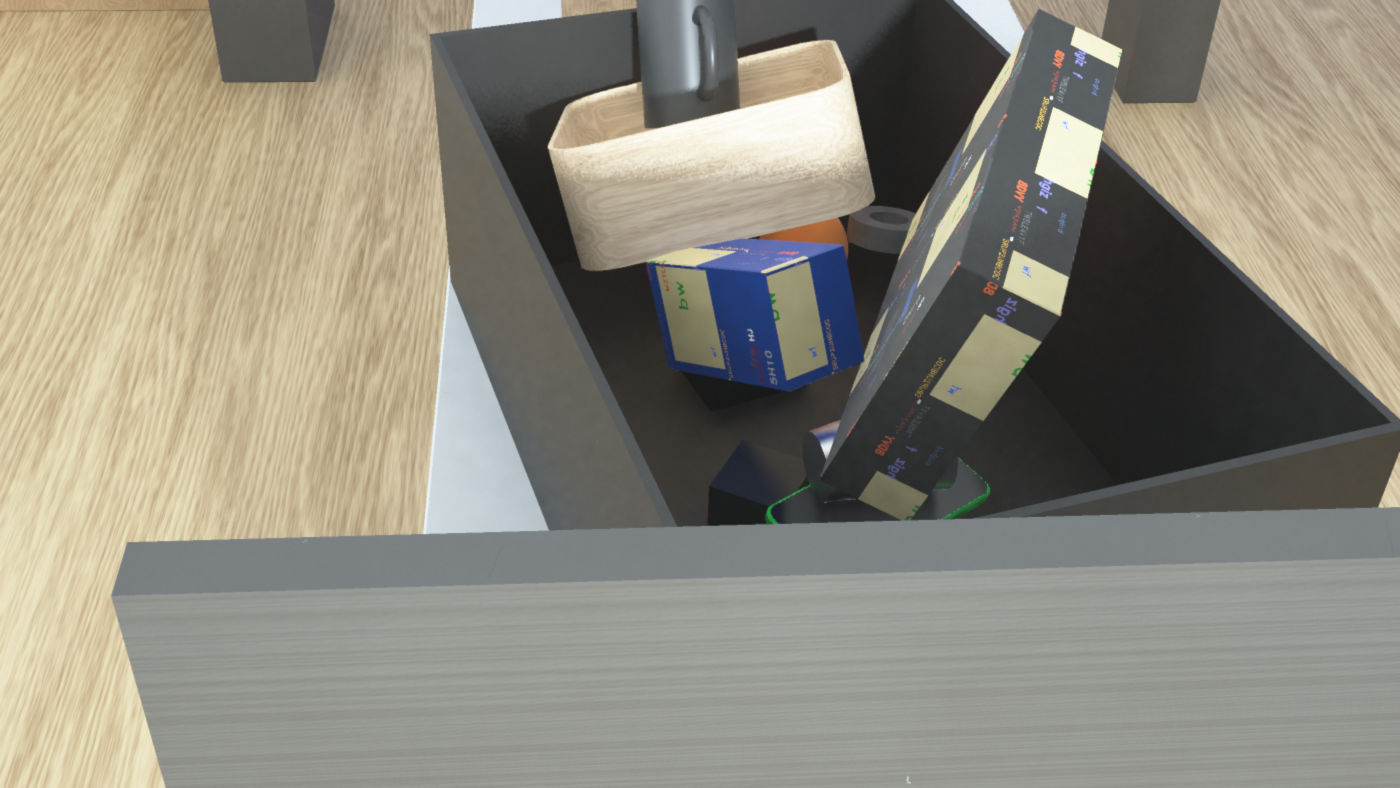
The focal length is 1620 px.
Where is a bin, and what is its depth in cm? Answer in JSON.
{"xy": [713, 162], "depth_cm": 105.6}
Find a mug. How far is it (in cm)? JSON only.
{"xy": [687, 60], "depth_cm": 116.3}
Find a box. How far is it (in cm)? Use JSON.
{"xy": [978, 270], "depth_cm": 81.3}
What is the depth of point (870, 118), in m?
1.360
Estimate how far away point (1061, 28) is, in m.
0.986
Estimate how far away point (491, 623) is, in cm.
43.2
